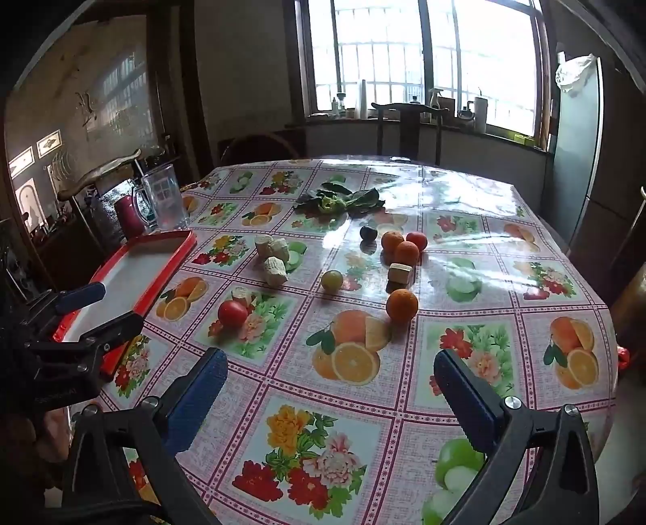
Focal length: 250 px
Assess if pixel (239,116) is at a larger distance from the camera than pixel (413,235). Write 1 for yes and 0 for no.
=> 1
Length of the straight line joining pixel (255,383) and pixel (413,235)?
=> 286 millimeters
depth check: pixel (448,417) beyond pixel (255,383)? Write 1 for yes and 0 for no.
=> 0
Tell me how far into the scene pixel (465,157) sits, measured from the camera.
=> 1274 millimeters
